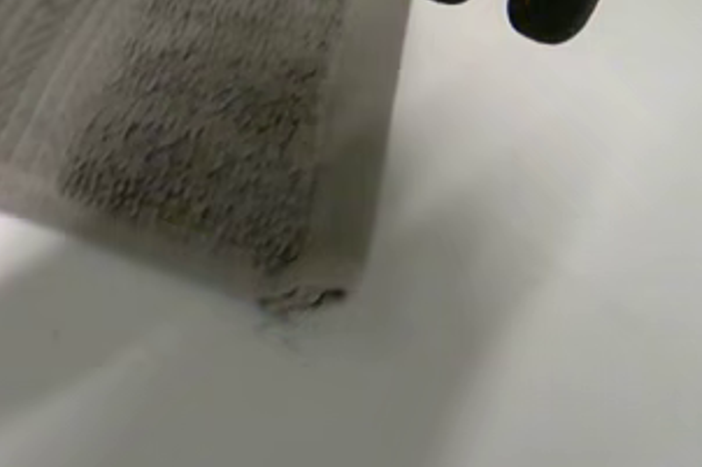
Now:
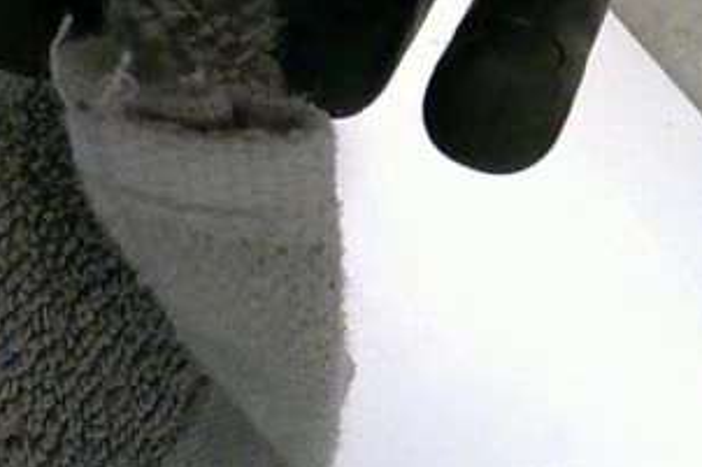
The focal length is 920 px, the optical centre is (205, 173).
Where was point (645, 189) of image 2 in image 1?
out of view
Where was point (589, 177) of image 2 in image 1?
out of view
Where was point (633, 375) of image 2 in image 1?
out of view
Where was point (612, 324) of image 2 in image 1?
out of view
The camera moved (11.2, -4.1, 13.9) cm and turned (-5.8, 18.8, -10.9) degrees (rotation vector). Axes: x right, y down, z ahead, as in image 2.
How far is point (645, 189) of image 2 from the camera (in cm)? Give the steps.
Same point in image 1: out of view, so can't triangulate
Depth by eye ≈ 39.7 cm
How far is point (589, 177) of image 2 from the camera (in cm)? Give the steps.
Same point in image 1: out of view, so can't triangulate
Depth by eye ≈ 36.7 cm
